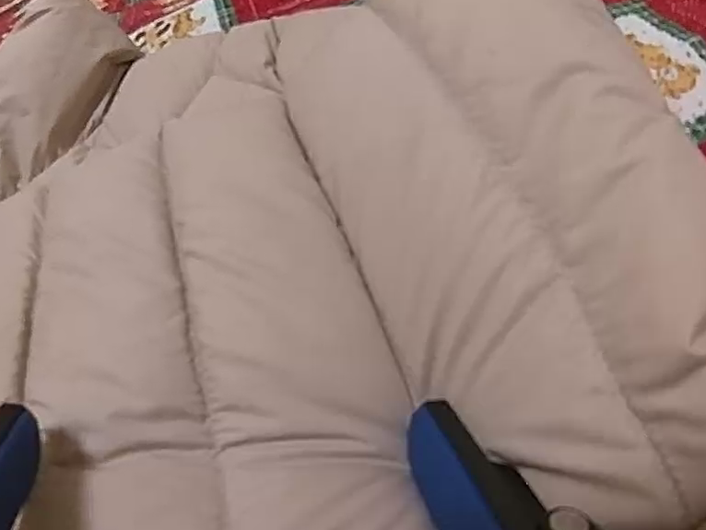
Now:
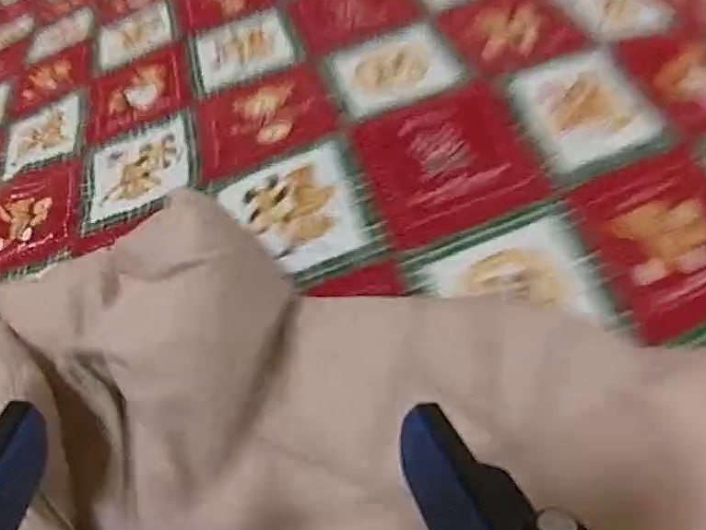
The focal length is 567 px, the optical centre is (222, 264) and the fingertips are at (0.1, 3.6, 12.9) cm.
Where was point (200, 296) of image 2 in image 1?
[53, 28]
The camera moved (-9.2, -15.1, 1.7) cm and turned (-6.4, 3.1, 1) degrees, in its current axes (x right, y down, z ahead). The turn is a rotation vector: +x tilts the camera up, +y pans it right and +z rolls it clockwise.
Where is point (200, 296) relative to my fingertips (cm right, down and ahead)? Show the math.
In image 1: (53, 28)
Lens distortion: too large to triangulate
Depth: about 21.8 cm
Right of the camera = (x - centre x) * depth / focal length = (200 - 222) * 21.8 / 567 = -0.8 cm
Down from the camera = (y - centre y) * depth / focal length = (296 - 264) * 21.8 / 567 = 1.2 cm
From the fingertips = (right, down, depth) - fingertips = (-0.8, 1.2, 21.8) - (0.1, 3.6, 12.9) = (-0.9, -2.4, 8.9) cm
Between the fingers? no
